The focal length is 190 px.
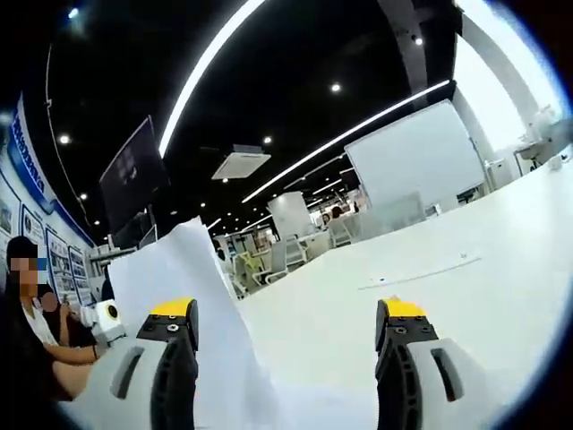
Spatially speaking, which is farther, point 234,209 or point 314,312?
point 234,209

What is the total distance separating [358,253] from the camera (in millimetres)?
755

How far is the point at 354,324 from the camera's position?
258 millimetres

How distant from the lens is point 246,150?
10.634ft

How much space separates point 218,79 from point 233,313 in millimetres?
2525

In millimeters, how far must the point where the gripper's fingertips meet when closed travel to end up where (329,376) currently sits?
140

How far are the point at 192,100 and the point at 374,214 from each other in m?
2.488

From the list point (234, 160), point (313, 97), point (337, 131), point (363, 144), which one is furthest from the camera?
point (337, 131)

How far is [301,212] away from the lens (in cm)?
480.1

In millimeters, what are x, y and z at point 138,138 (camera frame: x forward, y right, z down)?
(596, -668, -356)

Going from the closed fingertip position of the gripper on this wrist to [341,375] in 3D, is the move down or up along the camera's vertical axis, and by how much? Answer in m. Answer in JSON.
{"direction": "down", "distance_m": 0.126}

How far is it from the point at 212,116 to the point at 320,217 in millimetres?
3379

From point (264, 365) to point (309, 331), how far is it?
0.106 meters

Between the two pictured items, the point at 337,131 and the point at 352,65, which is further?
the point at 337,131

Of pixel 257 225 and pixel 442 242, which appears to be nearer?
pixel 442 242

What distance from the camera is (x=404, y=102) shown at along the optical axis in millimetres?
2957

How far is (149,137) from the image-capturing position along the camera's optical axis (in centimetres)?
59.1

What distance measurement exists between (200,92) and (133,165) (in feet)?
6.125

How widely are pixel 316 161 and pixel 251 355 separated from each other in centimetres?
487.8

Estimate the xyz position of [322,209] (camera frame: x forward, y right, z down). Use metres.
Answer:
(4.729, 0.905, -0.212)

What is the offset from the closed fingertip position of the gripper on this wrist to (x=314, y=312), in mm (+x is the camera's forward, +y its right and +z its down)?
(241, 48, 149)

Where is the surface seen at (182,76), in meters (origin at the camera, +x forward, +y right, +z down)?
(1.454, -1.200, -1.615)

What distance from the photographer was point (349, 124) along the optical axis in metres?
3.697

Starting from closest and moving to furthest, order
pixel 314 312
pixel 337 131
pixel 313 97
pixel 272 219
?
pixel 314 312
pixel 313 97
pixel 337 131
pixel 272 219

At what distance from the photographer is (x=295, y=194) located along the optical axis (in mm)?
4929

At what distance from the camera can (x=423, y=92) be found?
2604mm

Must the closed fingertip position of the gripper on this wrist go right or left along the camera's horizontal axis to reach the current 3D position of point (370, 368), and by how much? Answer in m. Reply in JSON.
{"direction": "right", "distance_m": 0.082}
